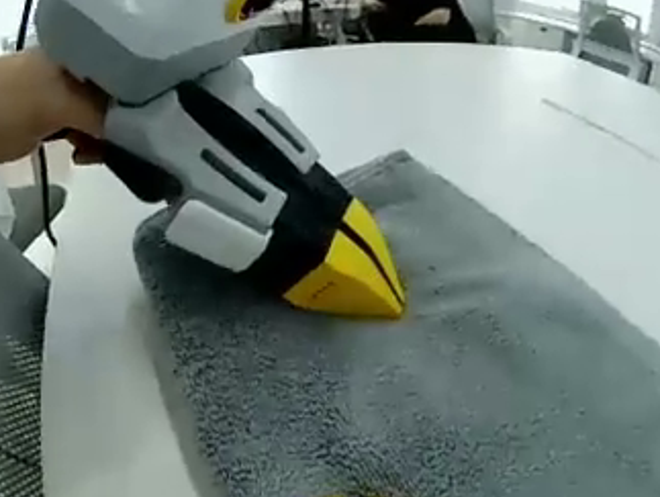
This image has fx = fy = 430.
**Estimate the distance between the camera and point (303, 17). (Unit: inches) No need to be exact.**
70 inches

**Please report the distance between the lens and point (646, 15). (Unit: inches) No need to be exact.**
157 inches

**How far does the camera sit from point (618, 461), in inches? No need to be exact.**
4 inches

**Depth check: is point (446, 405) in front of point (305, 111) from the camera's point of view?**
Yes

**How far away does point (501, 410) sit from the point where this was shot, in inches? No need to be exact.**
5 inches

**Tell me how far into the scene point (72, 266) sits, measured from the camera. (Unit: inches) No need to be exact.**
9 inches

